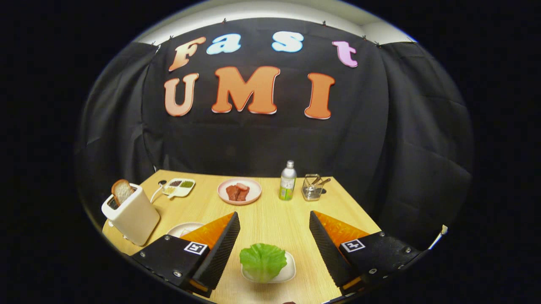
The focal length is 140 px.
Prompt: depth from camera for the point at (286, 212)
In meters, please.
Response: 0.512 meters.

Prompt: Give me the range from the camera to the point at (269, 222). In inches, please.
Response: 17.7 inches.

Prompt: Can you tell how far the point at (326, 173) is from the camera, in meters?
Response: 0.871 meters.

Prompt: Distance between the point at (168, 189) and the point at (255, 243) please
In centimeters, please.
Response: 52.4 centimeters.

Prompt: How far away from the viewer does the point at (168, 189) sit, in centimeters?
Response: 52.9 centimeters.

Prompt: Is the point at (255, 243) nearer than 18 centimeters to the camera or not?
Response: No.

